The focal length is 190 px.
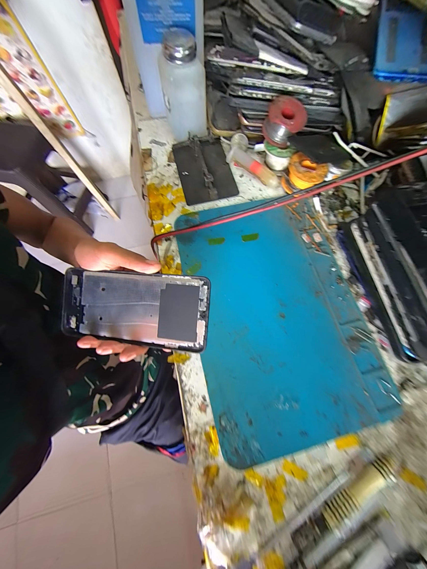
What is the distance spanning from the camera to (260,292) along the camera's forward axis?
24.0 centimetres

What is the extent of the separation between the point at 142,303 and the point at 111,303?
0.116 ft

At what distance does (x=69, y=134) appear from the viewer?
1151 millimetres

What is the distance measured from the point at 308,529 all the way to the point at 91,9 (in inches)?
63.51

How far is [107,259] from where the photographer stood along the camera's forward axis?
0.596 ft

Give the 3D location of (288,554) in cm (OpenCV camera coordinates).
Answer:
(6.6, 23.7, 16.6)

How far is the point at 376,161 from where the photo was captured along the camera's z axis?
0.270 metres

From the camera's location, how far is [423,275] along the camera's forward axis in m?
0.172

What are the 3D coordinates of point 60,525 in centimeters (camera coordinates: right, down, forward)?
(-64.5, 101.5, 79.4)

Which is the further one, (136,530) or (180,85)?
(136,530)

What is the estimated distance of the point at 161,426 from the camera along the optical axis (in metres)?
0.462

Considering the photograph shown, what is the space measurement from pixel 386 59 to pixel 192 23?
23.9cm

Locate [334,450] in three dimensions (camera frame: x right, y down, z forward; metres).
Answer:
(0.122, 0.167, 0.190)

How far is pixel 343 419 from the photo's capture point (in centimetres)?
19.7

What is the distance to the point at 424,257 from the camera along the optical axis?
169mm

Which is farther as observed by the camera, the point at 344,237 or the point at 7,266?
the point at 344,237

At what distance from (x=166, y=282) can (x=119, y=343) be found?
0.079 m

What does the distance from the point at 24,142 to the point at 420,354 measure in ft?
6.142

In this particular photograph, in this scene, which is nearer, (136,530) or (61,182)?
(136,530)

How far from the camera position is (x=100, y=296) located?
200 millimetres

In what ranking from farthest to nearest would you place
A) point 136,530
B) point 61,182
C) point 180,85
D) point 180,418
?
1. point 61,182
2. point 136,530
3. point 180,418
4. point 180,85

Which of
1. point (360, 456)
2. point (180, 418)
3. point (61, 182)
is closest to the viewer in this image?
point (360, 456)

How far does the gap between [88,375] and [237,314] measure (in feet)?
0.814
